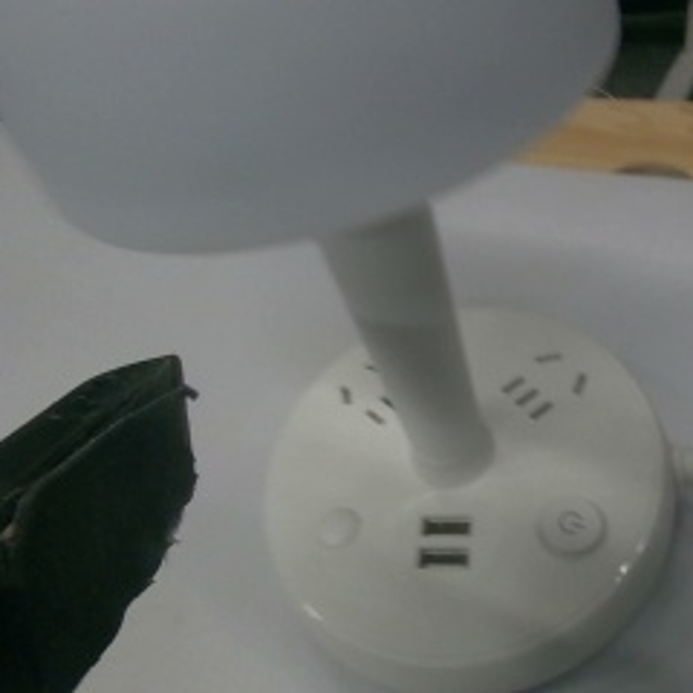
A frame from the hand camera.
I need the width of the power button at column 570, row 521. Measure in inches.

Roughly 0.6 in.

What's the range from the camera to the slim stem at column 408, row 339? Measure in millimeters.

Roughly 133 mm.

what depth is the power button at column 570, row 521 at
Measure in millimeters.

Roughly 158 mm.

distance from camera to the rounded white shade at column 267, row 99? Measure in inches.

Roughly 2.5 in.

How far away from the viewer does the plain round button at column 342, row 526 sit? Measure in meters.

Roughly 0.172 m.

